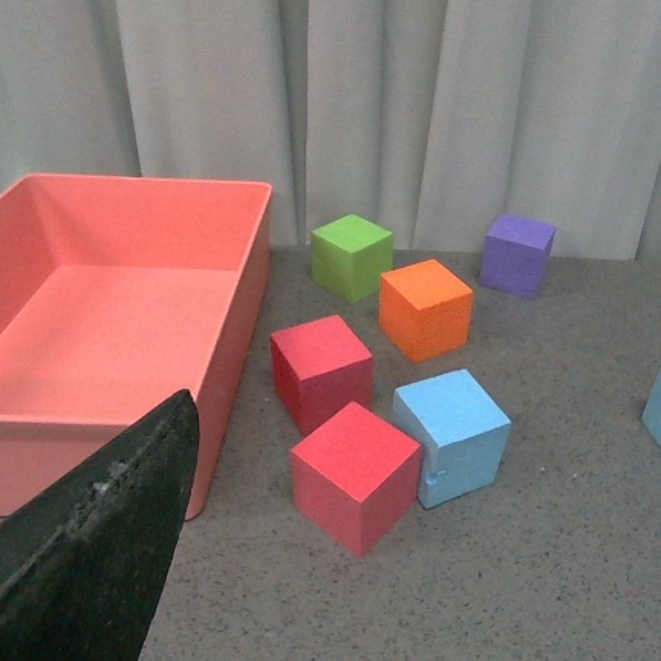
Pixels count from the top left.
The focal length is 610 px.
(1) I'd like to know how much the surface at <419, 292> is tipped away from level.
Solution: 2°
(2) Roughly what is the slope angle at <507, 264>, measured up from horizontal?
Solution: 87°
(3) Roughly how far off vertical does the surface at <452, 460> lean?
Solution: 1°
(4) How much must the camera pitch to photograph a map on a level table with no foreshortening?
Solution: 54°
